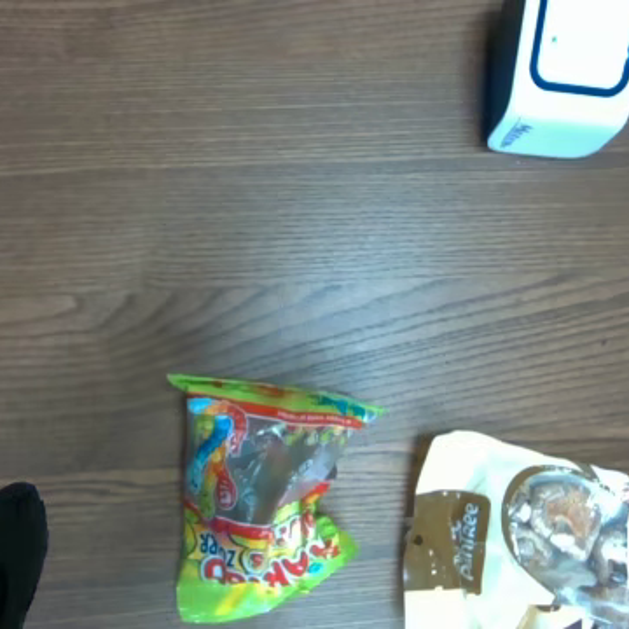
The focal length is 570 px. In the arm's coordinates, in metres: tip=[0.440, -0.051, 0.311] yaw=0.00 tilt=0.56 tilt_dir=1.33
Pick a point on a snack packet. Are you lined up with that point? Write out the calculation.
Snack packet: pixel (269, 434)
Going straight down, the gripper lands at: (271, 401)
Error right in the image ~ 0.000 m
Error up in the image ~ -0.021 m
Image right, in the arm's axes = (cos(yaw), sin(yaw)) = (cos(0.00), sin(0.00)) = (1.000, 0.000)
Image up, in the arm's axes = (-sin(yaw), cos(yaw)) = (0.000, 1.000)
Move = error right * image right + error up * image up = 0.000 * (1.000, 0.000) + (-0.021) * (0.000, 1.000) = (0.000, -0.021) m
Target = tip + move = (0.440, -0.051) + (0.000, -0.021) = (0.440, -0.072) m
Distance to move = sqrt(0.000**2 + (-0.021)**2) = 0.021 m
Lined up (within 0.02 m)? 0.021 >= 0.02, so no
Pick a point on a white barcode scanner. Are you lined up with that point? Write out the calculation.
White barcode scanner: pixel (568, 42)
Going straight down, the gripper lands at: (271, 401)
Error right in the image ~ 0.191 m
Error up in the image ~ 0.240 m
Image right, in the arm's axes = (cos(yaw), sin(yaw)) = (cos(0.00), sin(0.00)) = (1.000, 0.000)
Image up, in the arm's axes = (-sin(yaw), cos(yaw)) = (0.000, 1.000)
Move = error right * image right + error up * image up = 0.191 * (1.000, 0.000) + 0.240 * (0.000, 1.000) = (0.191, 0.240) m
Target = tip + move = (0.440, -0.051) + (0.191, 0.240) = (0.631, 0.189) m
Distance to move = sqrt(0.191**2 + 0.240**2) = 0.307 m
Lined up (within 0.02 m)? 0.307 >= 0.02, so no
